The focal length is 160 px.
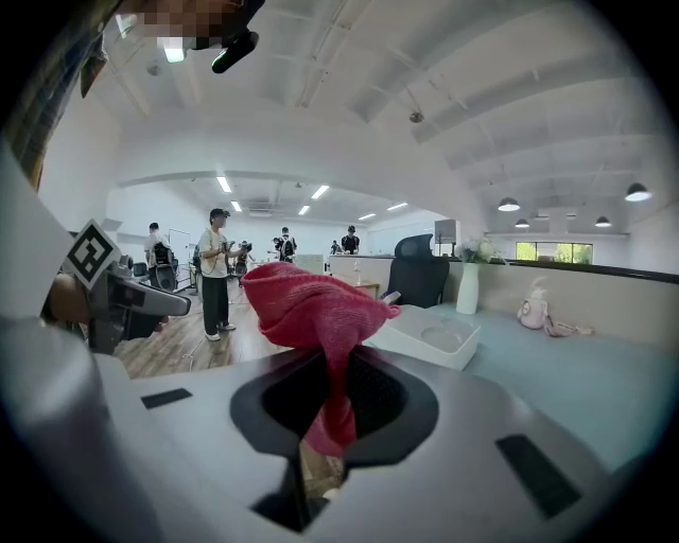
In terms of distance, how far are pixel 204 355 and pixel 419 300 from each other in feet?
6.833

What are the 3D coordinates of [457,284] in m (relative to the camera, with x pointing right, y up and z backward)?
(0.671, -0.101, -0.794)

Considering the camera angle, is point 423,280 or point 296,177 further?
point 296,177

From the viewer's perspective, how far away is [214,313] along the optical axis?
174.5 cm

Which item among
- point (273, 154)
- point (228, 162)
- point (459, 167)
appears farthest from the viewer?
point (459, 167)

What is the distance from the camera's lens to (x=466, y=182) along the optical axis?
357.6 cm

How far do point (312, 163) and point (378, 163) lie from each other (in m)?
1.248

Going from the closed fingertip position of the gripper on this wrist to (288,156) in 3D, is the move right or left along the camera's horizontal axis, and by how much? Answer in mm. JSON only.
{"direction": "left", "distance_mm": 765}

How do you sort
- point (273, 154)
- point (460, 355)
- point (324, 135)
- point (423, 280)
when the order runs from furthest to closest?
point (324, 135) > point (273, 154) > point (423, 280) > point (460, 355)

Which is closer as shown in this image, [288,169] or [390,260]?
[390,260]

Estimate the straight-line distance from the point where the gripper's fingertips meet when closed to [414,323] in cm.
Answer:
37.2

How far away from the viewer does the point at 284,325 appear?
0.314 ft

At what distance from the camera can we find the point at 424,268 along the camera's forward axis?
88.1 centimetres

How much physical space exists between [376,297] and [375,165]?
243.0 cm

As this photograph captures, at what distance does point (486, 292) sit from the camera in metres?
0.646

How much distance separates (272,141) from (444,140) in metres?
3.409

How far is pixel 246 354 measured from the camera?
1.445 metres

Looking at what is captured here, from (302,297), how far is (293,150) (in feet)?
8.838

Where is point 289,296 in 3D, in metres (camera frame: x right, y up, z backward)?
(-0.032, -0.018, -0.094)

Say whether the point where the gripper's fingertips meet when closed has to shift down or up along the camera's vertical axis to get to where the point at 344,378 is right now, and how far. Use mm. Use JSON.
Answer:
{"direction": "down", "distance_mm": 21}

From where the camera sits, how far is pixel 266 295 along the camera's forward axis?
0.317ft

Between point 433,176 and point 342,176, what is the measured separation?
240.4cm

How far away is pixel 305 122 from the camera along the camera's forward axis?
197.8 cm

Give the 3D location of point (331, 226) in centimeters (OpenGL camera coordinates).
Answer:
(-37.7, 167.5, -641.3)

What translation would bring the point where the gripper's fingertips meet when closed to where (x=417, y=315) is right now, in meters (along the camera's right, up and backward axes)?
(0.242, -0.095, -0.344)

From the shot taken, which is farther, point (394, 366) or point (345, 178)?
point (345, 178)

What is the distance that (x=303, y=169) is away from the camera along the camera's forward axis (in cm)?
213.5
